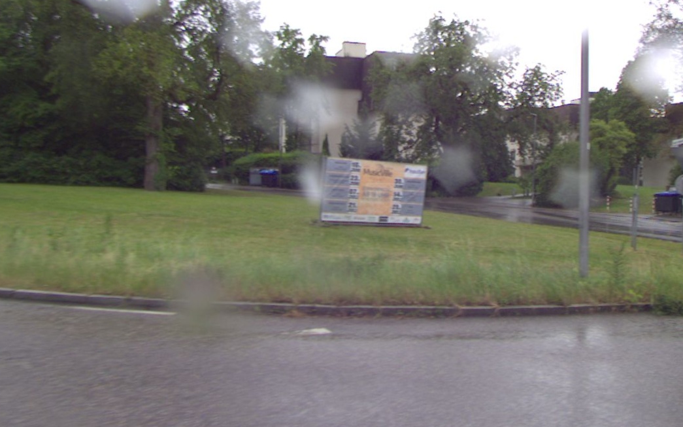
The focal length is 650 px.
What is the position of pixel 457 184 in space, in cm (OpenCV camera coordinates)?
(917, -215, 5027)

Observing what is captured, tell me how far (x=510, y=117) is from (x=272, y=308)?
47.8 m

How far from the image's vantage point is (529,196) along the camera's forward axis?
48.0m

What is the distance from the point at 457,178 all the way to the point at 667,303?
41.9 meters

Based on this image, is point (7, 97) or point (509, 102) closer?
point (7, 97)

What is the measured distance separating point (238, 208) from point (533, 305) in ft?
52.3

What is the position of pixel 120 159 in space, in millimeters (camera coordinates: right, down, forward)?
(-13958, -3305, 42552)

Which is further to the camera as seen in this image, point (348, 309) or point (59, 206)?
point (59, 206)

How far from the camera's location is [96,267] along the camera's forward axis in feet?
29.3

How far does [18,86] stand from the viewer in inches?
1663

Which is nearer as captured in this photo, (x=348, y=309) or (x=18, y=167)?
(x=348, y=309)

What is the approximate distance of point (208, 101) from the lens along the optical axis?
156 feet

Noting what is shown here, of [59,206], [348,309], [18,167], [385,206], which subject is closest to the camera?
[348,309]

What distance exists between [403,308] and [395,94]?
4515 centimetres

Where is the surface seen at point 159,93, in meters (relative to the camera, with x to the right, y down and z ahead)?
(-10.57, -6.79, 38.95)

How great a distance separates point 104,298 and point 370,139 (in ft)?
177

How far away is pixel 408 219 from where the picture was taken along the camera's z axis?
64.2ft

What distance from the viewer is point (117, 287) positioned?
8.36 m

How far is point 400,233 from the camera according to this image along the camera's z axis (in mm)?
16735

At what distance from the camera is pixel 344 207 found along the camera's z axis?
18.5 m

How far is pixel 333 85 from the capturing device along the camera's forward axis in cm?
7420

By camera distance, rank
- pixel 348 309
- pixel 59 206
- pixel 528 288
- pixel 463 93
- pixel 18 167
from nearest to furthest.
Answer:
pixel 348 309 < pixel 528 288 < pixel 59 206 < pixel 18 167 < pixel 463 93

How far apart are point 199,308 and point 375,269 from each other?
7.69 feet
